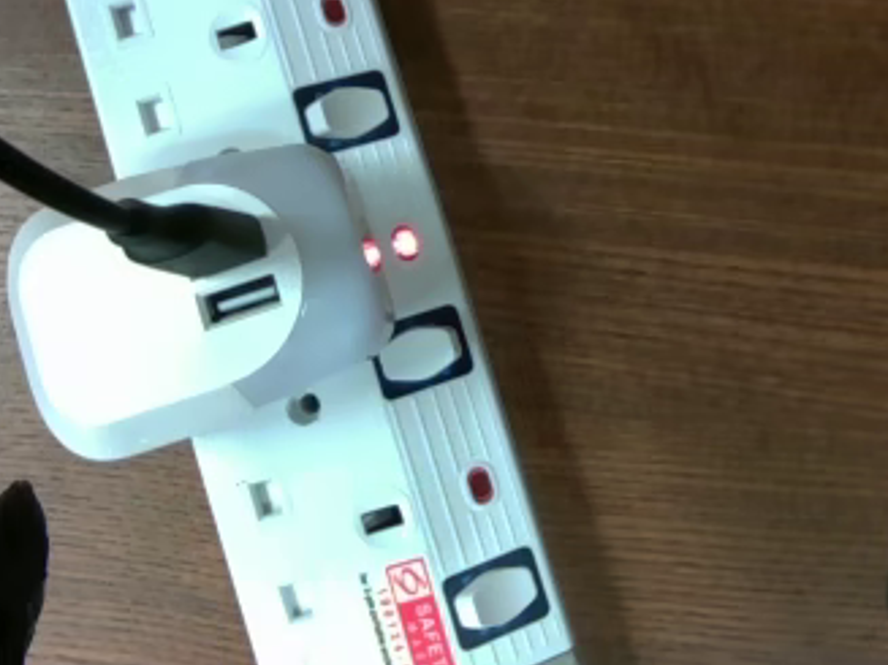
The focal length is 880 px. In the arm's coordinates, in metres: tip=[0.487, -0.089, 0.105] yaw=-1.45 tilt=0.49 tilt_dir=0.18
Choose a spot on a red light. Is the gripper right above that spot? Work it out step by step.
Red light: pixel (408, 248)
Spot straight below the gripper: (484, 411)
Error right in the picture ≈ -0.017 m
Error up in the picture ≈ 0.035 m
Picture right, in the arm's axes = (cos(yaw), sin(yaw)) = (cos(-1.45), sin(-1.45)) = (0.121, -0.993)
Picture up, in the arm's axes = (-sin(yaw), cos(yaw)) = (0.993, 0.121)
Move = error right × picture right + error up × picture up = -0.017 × (0.121, -0.993) + 0.035 × (0.993, 0.121) = (0.033, 0.021) m
Goal = tip + move = (0.487, -0.089) + (0.033, 0.021) = (0.520, -0.068) m
Length of the move = √(0.033² + 0.021²) = 0.039 m
Lined up (within 0.02 m)? 0.039 ≥ 0.02, so no
